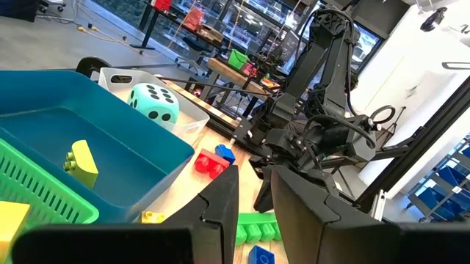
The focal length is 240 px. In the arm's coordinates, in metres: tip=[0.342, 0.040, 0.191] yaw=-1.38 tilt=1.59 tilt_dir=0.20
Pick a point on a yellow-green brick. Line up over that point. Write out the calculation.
Yellow-green brick: at (81, 163)
Where the gripper would land: below the picture
Error right in the picture ≈ -0.137 m
Error up in the picture ≈ 0.160 m
Picture right, in the arm's axes = (cos(yaw), sin(yaw)) = (cos(-1.38), sin(-1.38)) = (0.190, -0.982)
Picture up, in the arm's axes = (-sin(yaw), cos(yaw)) = (0.982, 0.190)
Move = error right * picture right + error up * picture up = -0.137 * (0.190, -0.982) + 0.160 * (0.982, 0.190) = (0.131, 0.165) m
Target = tip + move = (0.342, 0.040) + (0.131, 0.165) = (0.473, 0.205) m
Distance to move = sqrt(0.131^2 + 0.165^2) = 0.211 m
Lined up to begin with (within 0.02 m)? 0.211 >= 0.02, so no
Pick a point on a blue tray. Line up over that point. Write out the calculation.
Blue tray: at (147, 158)
Where the gripper would land: below the picture
Error right in the picture ≈ -0.085 m
Error up in the picture ≈ 0.273 m
Picture right, in the arm's axes = (cos(yaw), sin(yaw)) = (cos(-1.38), sin(-1.38)) = (0.190, -0.982)
Picture up, in the arm's axes = (-sin(yaw), cos(yaw)) = (0.982, 0.190)
Move = error right * picture right + error up * picture up = -0.085 * (0.190, -0.982) + 0.273 * (0.982, 0.190) = (0.252, 0.135) m
Target = tip + move = (0.342, 0.040) + (0.252, 0.135) = (0.594, 0.175) m
Distance to move = sqrt(0.252^2 + 0.135^2) = 0.286 m
Lined up to begin with (within 0.02 m)? 0.286 >= 0.02, so no
